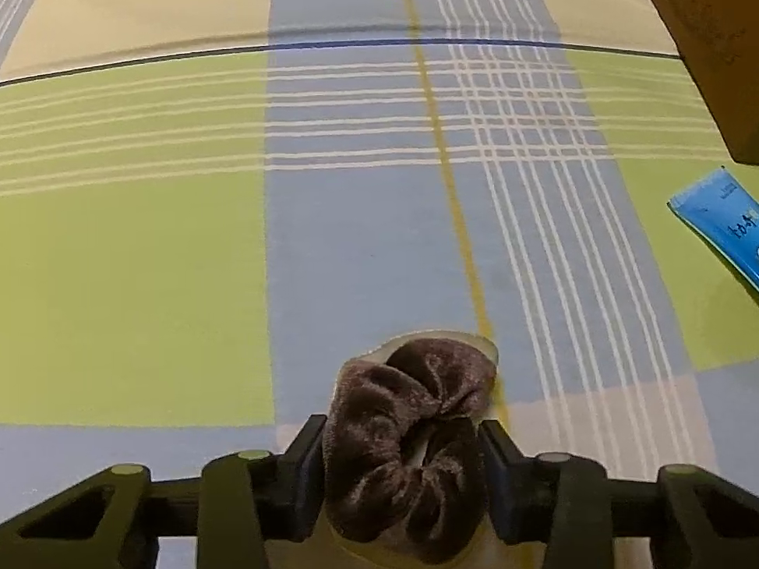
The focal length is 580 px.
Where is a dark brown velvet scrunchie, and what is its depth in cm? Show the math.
Location: (407, 419)
Endpoints: (397, 551), (416, 334)
Span in pixels = √((416 - 397)² + (551 - 334)²) = 218 px
Actual span ≈ 5.4 cm
Distance from the camera = focal length × actual span / span in pixels = 580 × 5.4 / 218 = 14.4 cm
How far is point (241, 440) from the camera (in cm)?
16.8
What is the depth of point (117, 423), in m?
0.165
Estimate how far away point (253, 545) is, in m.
0.072
